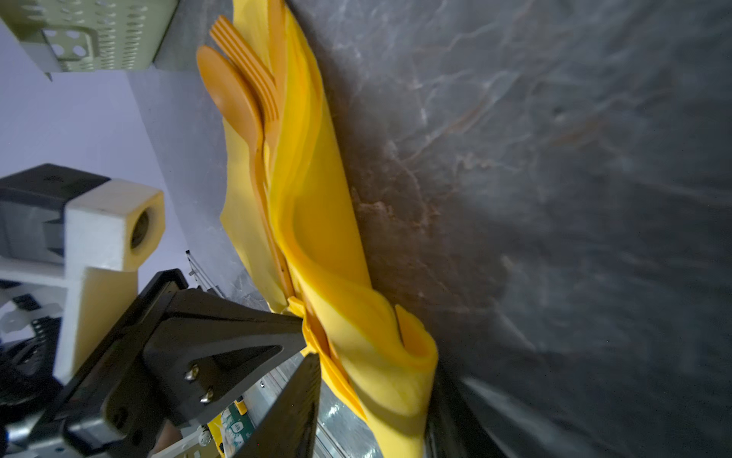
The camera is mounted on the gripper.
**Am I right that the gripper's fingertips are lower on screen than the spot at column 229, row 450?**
No.

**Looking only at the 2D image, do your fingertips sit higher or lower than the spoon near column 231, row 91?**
The fingertips are lower in the 2D image.

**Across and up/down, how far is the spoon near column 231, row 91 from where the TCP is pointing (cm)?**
You'd go 6.3 cm to the left and 8.4 cm up.

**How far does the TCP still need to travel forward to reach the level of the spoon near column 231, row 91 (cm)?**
About 7.2 cm.

